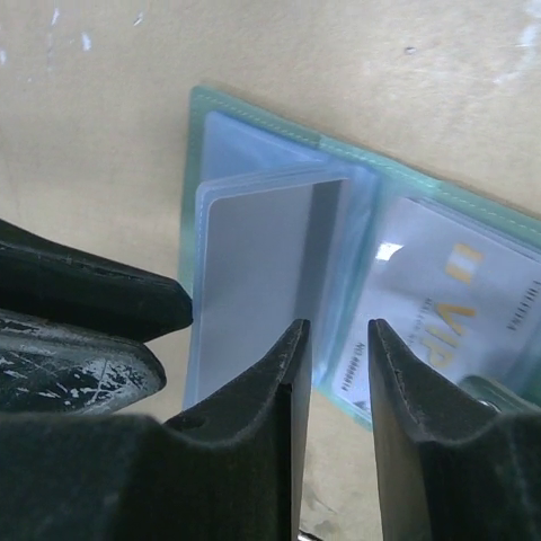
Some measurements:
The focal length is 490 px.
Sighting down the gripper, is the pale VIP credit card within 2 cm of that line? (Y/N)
N
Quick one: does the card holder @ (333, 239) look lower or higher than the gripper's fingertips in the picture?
higher
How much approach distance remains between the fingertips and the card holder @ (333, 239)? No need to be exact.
4 cm
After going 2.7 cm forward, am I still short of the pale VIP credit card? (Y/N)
N
